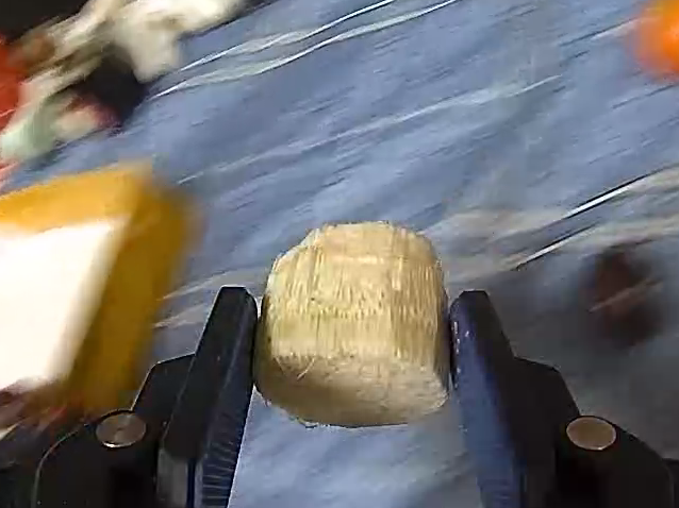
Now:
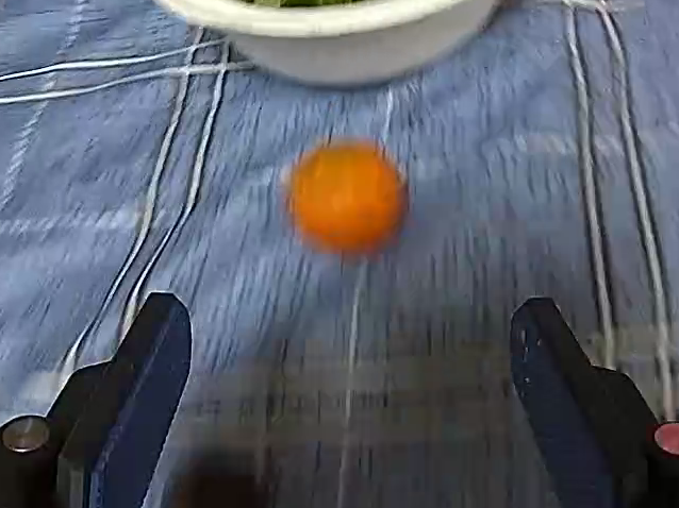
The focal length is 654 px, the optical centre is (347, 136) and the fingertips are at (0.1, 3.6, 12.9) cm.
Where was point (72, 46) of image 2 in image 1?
out of view
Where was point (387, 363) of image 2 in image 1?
out of view
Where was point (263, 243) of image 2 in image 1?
[615, 88]
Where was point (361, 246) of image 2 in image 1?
out of view
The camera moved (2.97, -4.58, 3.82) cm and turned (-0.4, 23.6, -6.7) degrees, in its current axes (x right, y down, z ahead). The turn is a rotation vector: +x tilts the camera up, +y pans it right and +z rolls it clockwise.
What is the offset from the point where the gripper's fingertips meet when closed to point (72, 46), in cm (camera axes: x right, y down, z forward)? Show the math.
Same point in image 1: out of view, so can't triangulate
Estimated depth ≈ 28.4 cm
Right of the camera ≈ -12.8 cm
Down from the camera ≈ -4.2 cm
From the fingertips = (right, down, depth) − fingertips = (-12.8, -4.2, 28.4) − (0.1, 3.6, 12.9) = (-12.9, -7.8, 15.5) cm
If I closed now, would that point be between the fingertips? no
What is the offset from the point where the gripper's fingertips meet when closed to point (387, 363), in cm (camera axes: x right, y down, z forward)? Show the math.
Same point in image 1: out of view, so can't triangulate
Estimated depth ≈ 16.7 cm
Right of the camera ≈ 1.1 cm
Down from the camera ≈ 6.1 cm
From the fingertips = (right, down, depth) − fingertips = (1.1, 6.1, 16.7) − (0.1, 3.6, 12.9) = (1.0, 2.5, 3.8) cm
If I closed now, would that point be between the fingertips? no
